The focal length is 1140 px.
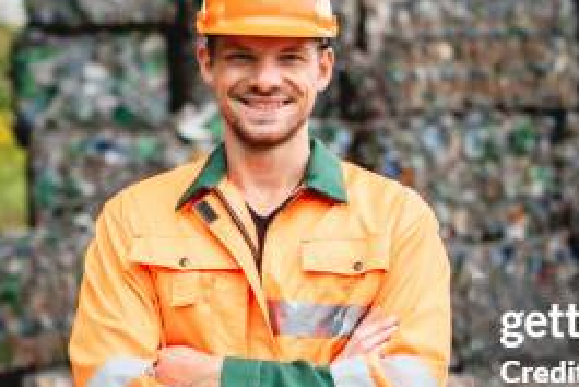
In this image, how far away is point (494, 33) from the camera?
5670 mm

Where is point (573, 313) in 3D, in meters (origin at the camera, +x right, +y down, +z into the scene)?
(1.41, 0.60, 5.59)

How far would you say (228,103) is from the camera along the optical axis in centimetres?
215

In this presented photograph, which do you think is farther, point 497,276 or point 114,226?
point 497,276

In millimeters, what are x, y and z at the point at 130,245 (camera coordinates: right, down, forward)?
(-304, 100, 2195)

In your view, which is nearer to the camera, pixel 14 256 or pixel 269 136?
pixel 269 136

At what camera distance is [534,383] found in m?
5.45

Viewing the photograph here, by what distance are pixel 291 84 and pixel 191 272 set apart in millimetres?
401

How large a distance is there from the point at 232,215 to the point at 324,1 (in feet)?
1.46

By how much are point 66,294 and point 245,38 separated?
11.5 feet

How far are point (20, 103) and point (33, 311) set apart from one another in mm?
997

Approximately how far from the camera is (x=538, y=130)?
5665 mm

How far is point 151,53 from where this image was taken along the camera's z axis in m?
5.60

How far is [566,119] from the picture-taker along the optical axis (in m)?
5.65

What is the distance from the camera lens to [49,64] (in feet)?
18.2

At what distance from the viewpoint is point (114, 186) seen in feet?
18.0

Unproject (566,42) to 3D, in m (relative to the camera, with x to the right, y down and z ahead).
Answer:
(1.40, -0.76, 5.66)

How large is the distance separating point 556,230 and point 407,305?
3.69m

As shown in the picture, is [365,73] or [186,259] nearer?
[186,259]

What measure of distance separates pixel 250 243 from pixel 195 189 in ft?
0.49

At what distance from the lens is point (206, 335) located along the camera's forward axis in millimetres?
2161
